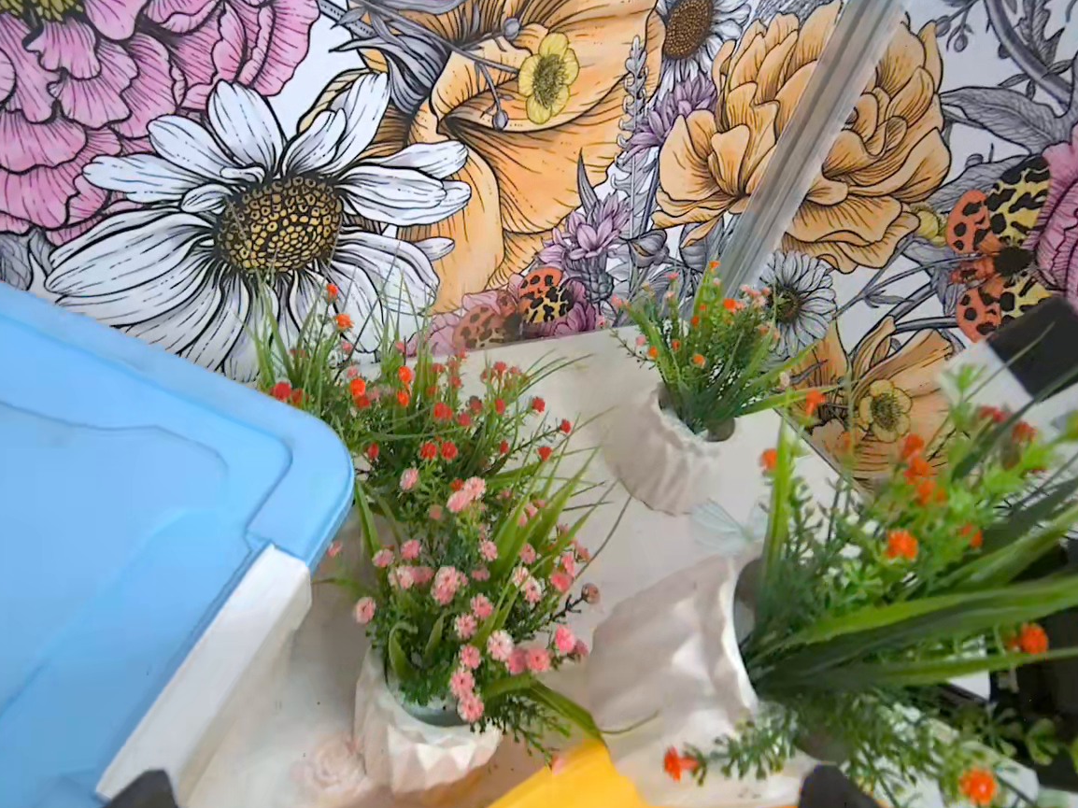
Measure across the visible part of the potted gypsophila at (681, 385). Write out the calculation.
Actual size ≈ 19.8 cm
Edge pixels: (610, 463), (766, 293)
Size in pixels = √((766 - 610)² + (463 - 293)²) = 231 px
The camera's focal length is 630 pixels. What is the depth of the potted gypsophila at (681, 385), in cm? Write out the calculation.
Depth = focal length × actual size / size in pixels = 630 × 19.8 / 231 = 54.0 cm
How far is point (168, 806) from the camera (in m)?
0.092
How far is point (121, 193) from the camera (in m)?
0.448
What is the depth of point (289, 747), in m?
0.375
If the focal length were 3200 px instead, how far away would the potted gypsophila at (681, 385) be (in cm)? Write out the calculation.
Depth = focal length × actual size / size in pixels = 3200 × 19.8 / 231 = 274.3 cm
